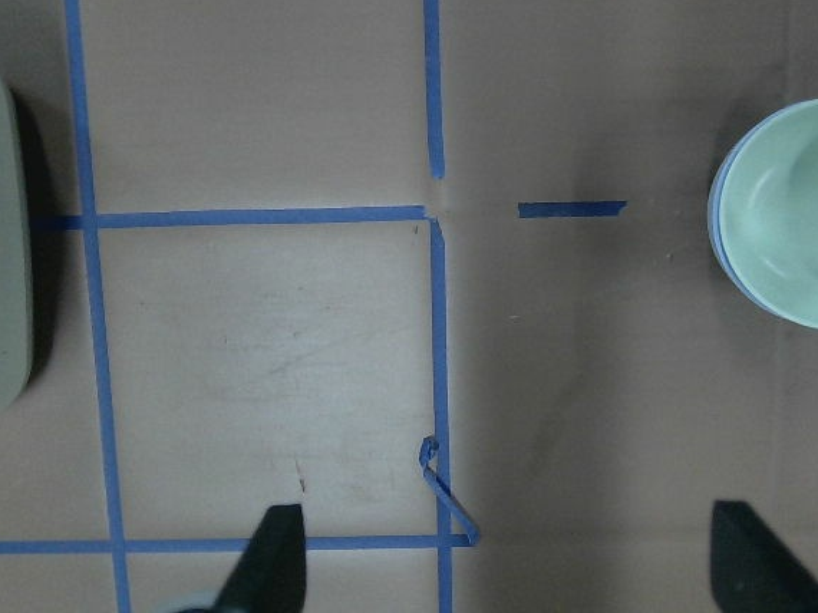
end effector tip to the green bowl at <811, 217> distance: 373 millimeters.
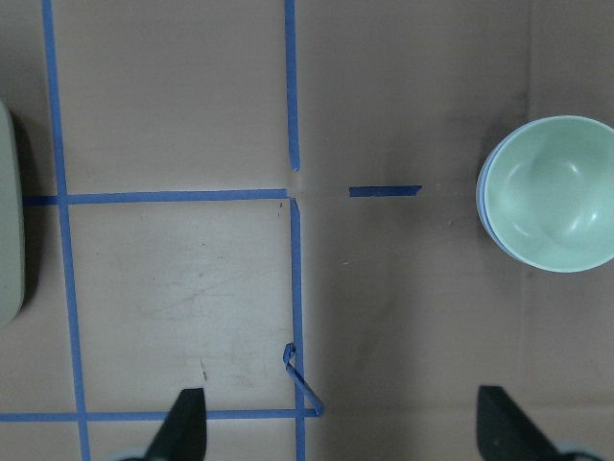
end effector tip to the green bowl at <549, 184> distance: 376 millimeters.
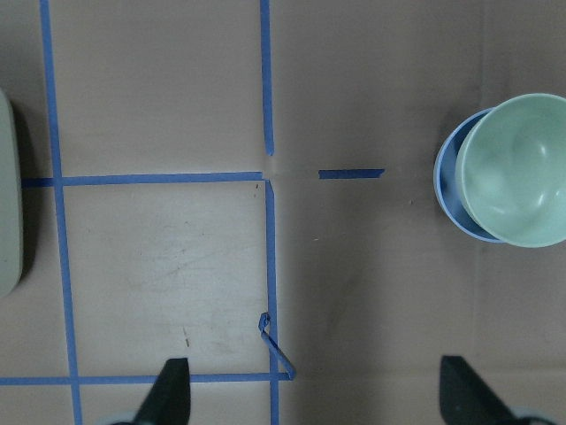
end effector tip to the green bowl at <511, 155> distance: 387 millimeters.
